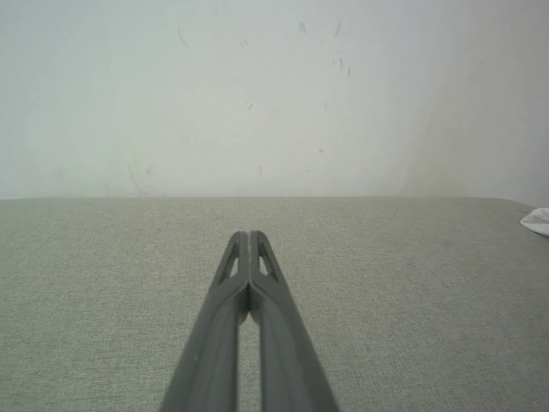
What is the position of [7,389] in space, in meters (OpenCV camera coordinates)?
(-0.179, 0.124, 0.173)

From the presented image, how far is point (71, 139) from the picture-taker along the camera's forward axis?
0.515 metres

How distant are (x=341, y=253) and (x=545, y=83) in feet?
2.157

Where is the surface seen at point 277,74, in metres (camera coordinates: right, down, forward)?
(0.004, -0.241, 0.514)

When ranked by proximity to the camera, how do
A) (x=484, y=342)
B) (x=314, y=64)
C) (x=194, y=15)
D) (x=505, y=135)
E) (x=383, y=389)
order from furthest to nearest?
1. (x=505, y=135)
2. (x=314, y=64)
3. (x=194, y=15)
4. (x=484, y=342)
5. (x=383, y=389)

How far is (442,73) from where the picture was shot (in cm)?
56.1

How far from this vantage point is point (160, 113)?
0.516 meters

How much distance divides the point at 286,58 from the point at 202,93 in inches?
6.55

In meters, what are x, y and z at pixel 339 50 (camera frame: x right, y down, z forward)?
(0.118, -0.281, 0.509)

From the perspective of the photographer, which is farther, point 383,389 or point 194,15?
point 194,15

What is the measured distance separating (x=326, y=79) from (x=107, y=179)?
48.2 centimetres

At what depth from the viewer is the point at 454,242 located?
14.83 inches

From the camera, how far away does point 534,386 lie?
8.60 inches

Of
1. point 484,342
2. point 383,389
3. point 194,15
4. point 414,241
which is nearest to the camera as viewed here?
point 383,389

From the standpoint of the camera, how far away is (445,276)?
0.312m

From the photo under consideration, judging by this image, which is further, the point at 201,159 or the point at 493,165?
the point at 493,165

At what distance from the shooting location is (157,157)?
559mm

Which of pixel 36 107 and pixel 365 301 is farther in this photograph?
pixel 36 107

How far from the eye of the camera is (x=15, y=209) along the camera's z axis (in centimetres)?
38.5

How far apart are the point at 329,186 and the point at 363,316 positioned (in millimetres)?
429

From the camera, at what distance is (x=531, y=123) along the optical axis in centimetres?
65.2

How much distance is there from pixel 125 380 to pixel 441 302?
0.911ft

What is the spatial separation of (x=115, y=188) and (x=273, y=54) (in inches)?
16.40
